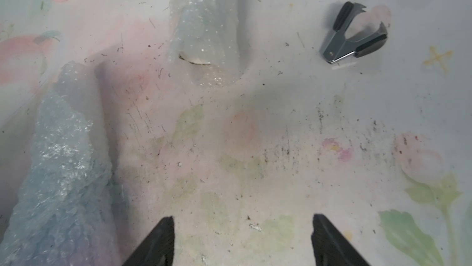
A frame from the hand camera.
As viewed by the camera, the gripper fingers sit, relative to the bubble wrap at pixel (59, 247), on the right.
best vertical move in the frame to get closer to the bubble wrap at pixel (59, 247): down
